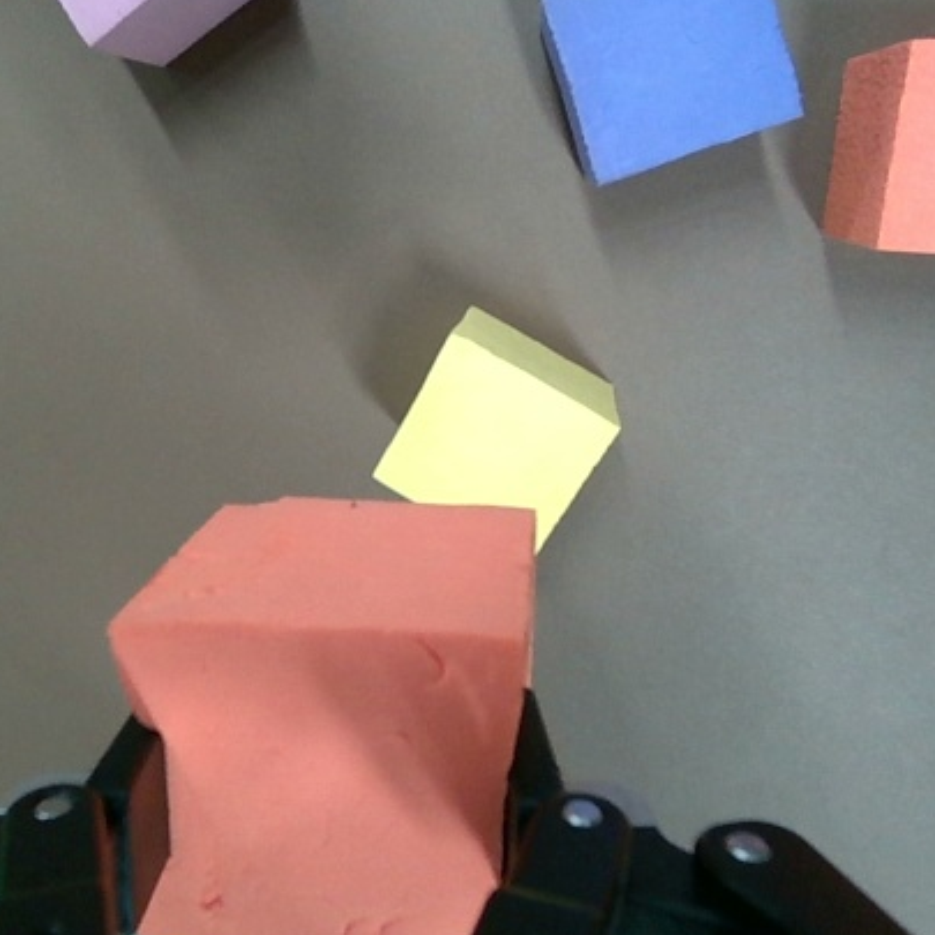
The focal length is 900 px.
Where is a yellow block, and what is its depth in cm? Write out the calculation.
Pixel: (511, 423)
Endpoints: (420, 391), (583, 483)
Apparent size = sqrt((583 - 420)**2 + (483 - 391)**2) = 187 px
Real size ~ 6.3 cm
Depth = focal length * real size / apparent size = 900 * 6.3 / 187 = 30.3 cm
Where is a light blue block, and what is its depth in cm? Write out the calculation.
Pixel: (663, 42)
Endpoints: (560, 85), (776, 10)
Apparent size = sqrt((776 - 560)**2 + (85 - 10)**2) = 229 px
Real size ~ 6.3 cm
Depth = focal length * real size / apparent size = 900 * 6.3 / 229 = 24.8 cm
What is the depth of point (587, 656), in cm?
38.3
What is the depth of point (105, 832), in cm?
11.5
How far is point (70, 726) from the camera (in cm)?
44.0
